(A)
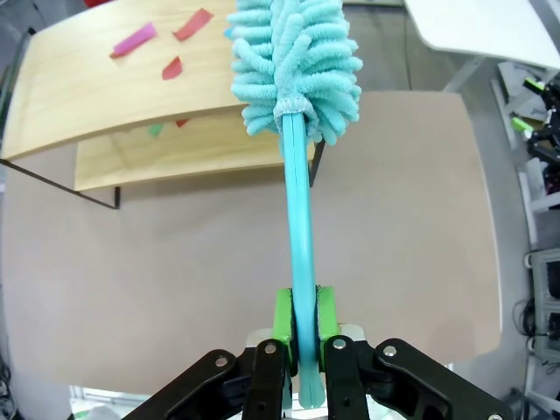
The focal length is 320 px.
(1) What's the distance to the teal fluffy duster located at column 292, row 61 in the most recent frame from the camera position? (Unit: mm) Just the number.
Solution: 118
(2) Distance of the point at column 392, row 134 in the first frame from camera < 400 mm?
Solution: No
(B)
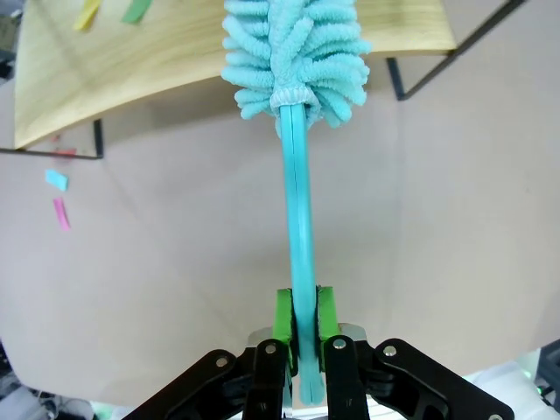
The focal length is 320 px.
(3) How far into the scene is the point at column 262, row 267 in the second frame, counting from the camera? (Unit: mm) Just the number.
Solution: 380
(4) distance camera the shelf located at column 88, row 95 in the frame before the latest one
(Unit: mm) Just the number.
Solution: 275
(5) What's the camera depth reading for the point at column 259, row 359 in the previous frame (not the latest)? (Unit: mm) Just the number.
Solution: 99
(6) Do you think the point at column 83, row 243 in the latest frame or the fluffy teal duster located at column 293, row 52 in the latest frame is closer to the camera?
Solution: fluffy teal duster located at column 293, row 52 in the latest frame
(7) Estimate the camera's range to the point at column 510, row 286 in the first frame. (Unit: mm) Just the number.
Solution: 1423
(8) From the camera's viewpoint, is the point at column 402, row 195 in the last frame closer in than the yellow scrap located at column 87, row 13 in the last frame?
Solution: No
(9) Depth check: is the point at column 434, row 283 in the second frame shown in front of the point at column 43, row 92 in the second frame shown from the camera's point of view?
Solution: No
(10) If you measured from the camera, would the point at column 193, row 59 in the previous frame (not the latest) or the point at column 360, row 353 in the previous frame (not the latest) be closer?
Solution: point at column 360, row 353 in the previous frame (not the latest)
